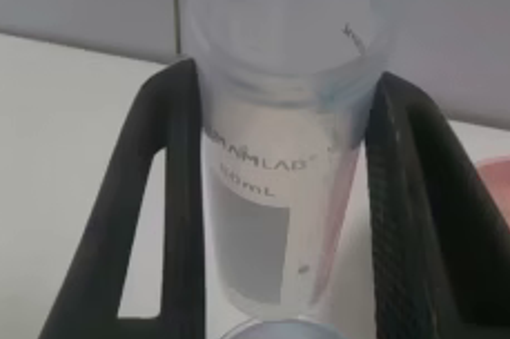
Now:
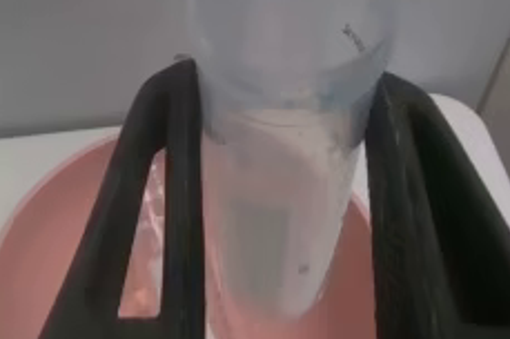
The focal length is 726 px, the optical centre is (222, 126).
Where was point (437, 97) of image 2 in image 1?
out of view
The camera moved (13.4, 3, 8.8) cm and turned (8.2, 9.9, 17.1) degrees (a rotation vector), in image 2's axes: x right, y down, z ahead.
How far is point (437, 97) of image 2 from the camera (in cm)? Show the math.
In image 1: out of view, so can't triangulate
Estimated depth ≈ 41.0 cm
